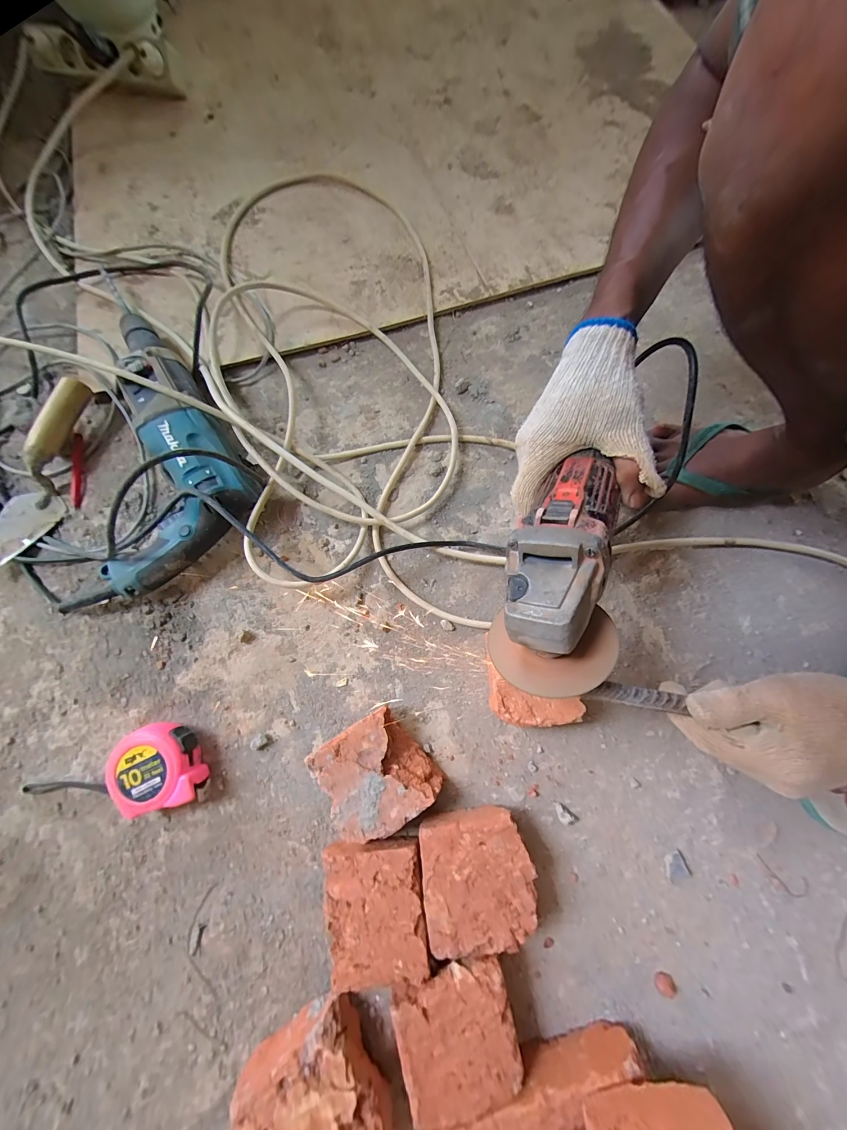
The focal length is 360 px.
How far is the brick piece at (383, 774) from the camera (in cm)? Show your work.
Opposite edges: (334, 831), (436, 763)
Real size: about 13.3 cm
Apparent size = sqrt((436 - 334)^2 + (831 - 763)^2) = 123 px
Depth = focal length * real size / apparent size = 360 * 13.3 / 123 = 38.9 cm
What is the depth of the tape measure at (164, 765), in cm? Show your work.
Opposite edges: (104, 784), (201, 752)
Real size: about 11.3 cm
Apparent size = sqrt((201 - 104)^2 + (784 - 752)^2) = 102 px
Depth = focal length * real size / apparent size = 360 * 11.3 / 102 = 39.9 cm
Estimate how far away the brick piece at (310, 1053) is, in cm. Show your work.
Opposite edges: (229, 1109), (392, 1108)
Real size: about 14.6 cm
Apparent size = sqrt((392 - 229)^2 + (1109 - 1108)^2) = 163 px
Depth = focal length * real size / apparent size = 360 * 14.6 / 163 = 32.2 cm
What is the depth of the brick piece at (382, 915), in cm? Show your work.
Opposite edges: (376, 842), (376, 989)
Real size: about 14.7 cm
Apparent size = 989 - 842 = 147 px
Depth = focal length * real size / apparent size = 360 * 14.7 / 147 = 36.0 cm
